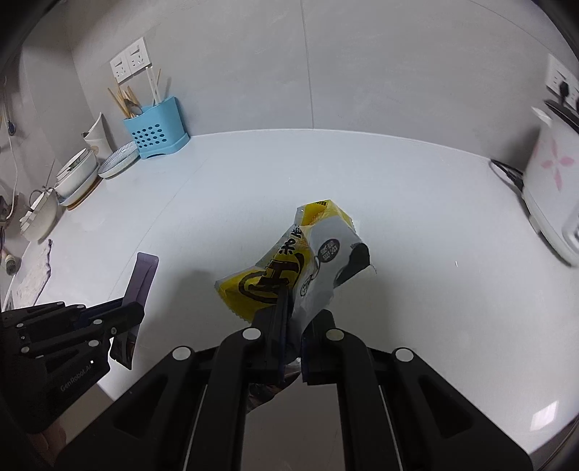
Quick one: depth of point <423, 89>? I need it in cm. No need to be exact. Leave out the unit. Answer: 29
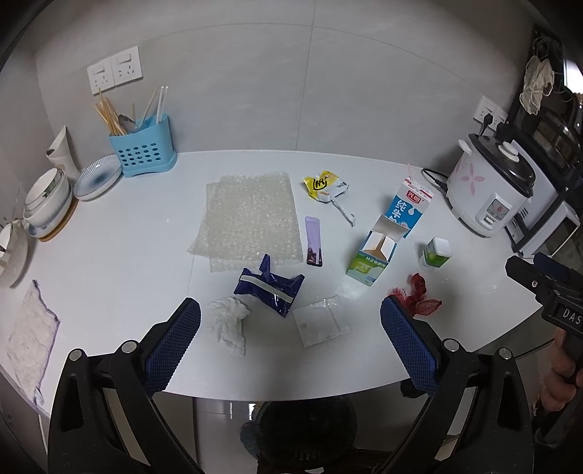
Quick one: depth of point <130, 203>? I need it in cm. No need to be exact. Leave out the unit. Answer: 42
